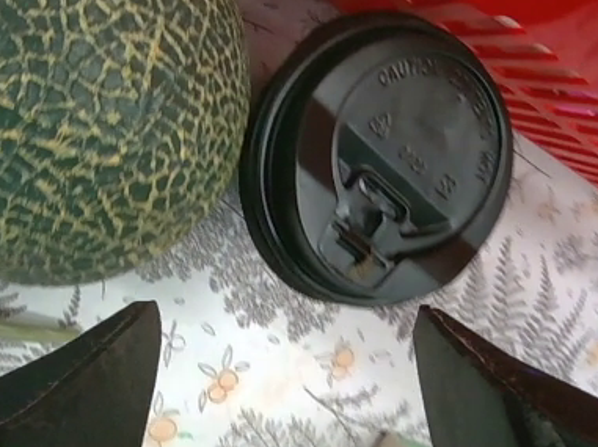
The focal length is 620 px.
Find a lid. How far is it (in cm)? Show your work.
Position in the image: (379, 148)
Edges: (342, 303), (414, 15)
Size in the image = sqrt((414 - 342)^2 + (303 - 15)^2) = 297 px
Physical size ≈ 8.7 cm
Distance = focal length * physical size / size in the image = 620 * 8.7 / 297 = 18.2 cm
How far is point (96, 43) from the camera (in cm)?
12.7
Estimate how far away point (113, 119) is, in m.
0.133
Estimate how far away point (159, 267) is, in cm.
26.3
